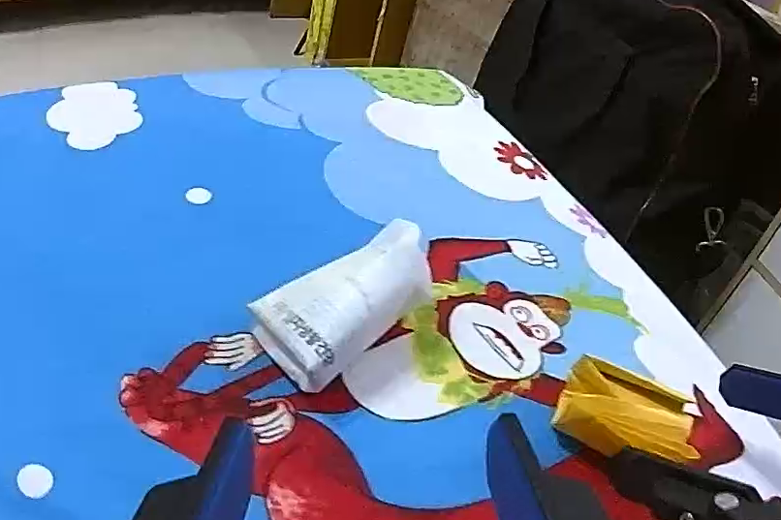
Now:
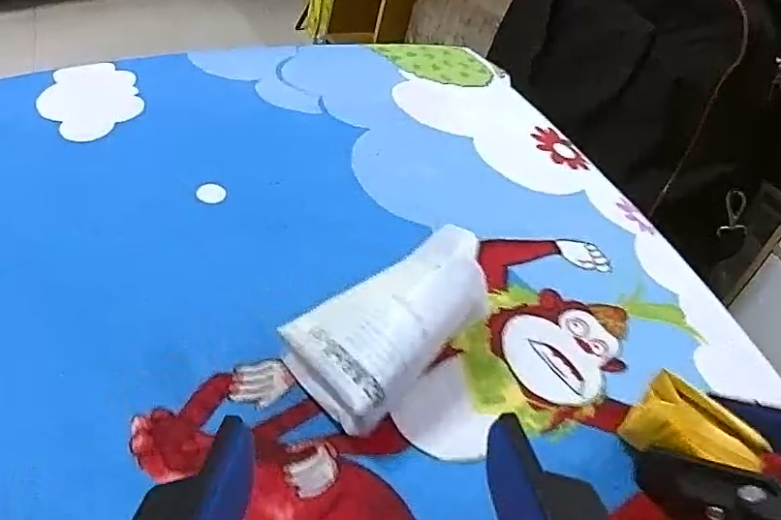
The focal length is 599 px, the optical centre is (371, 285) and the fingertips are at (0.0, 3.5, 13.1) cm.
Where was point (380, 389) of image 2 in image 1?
[329, 350]
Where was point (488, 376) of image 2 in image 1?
[434, 352]
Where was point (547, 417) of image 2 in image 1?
[486, 388]
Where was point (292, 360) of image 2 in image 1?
[259, 331]
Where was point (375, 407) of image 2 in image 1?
[325, 365]
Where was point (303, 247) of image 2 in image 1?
[275, 242]
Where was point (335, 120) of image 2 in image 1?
[313, 135]
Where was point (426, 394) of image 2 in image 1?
[376, 364]
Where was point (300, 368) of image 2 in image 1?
[266, 337]
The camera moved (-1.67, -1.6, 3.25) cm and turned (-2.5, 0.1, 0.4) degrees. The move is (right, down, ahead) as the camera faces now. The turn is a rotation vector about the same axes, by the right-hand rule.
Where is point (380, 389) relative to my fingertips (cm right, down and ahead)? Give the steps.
Match in image 1: (329, 350)
Lens distortion: small
With the camera's turn undone = (329, 350) rotated by (2.5, -0.1, -0.4) degrees = (328, 324)
Disparity in y = 324 - 389 = -65 px
Pixels from centre = 324 - 285 = 39 px
Depth = (focal length * move down - pixels from centre * move ahead) / disparity = (599 * (-1.6) - 39 * 3.25) / (-65) = (-958.4 - 126.75) / (-65) = -1085.15 / (-65) = 16.7 cm
Right of the camera = (x - centre x) * depth / focal length = (380 - 371) * 16.7 / 599 = 0.3 cm
Down from the camera = (y - centre y) * depth / focal length = (389 - 285) * 16.7 / 599 = 2.9 cm
Offset = (right, down, depth) - fingertips = (0.3, 2.9, 16.7) - (0.0, 3.5, 13.1) = (0.3, -0.6, 3.6) cm
Would closing now pinch that exact spot? no
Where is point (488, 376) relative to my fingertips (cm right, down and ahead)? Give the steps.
Match in image 1: (434, 352)
Lens distortion: small
With the camera's turn undone = (434, 352) rotated by (2.5, -0.1, -0.4) degrees = (433, 325)
Disparity in x = 433 - 488 = -55 px
Pixels from centre = 433 - 371 = 62 px
Depth = (focal length * move right - pixels from centre * move ahead) / disparity = (599 * (-1.67) - 62 * 3.25) / (-55) = (-1000.33 - 201.5) / (-55) = -1201.83 / (-55) = 21.9 cm
Right of the camera ~ 4.4 cm
Down from the camera ~ 3.4 cm
Offset = (right, down, depth) - fingertips = (4.4, 3.4, 21.9) - (0.0, 3.5, 13.1) = (4.4, -0.1, 8.8) cm
Would closing now pinch that exact spot? no
